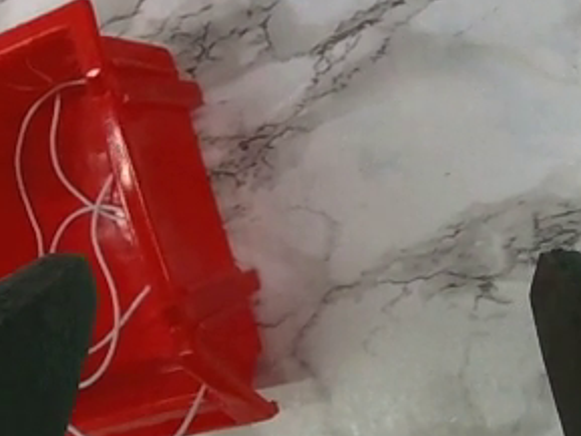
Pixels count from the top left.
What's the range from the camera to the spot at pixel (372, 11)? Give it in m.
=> Roughly 0.333 m
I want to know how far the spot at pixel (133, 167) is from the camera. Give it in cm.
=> Roughly 29.5 cm
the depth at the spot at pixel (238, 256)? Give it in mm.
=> Roughly 368 mm
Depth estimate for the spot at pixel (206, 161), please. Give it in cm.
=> Roughly 36.9 cm
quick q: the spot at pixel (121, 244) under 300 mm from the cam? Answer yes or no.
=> No
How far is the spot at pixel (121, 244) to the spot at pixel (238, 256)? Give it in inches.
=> Roughly 2.3 in
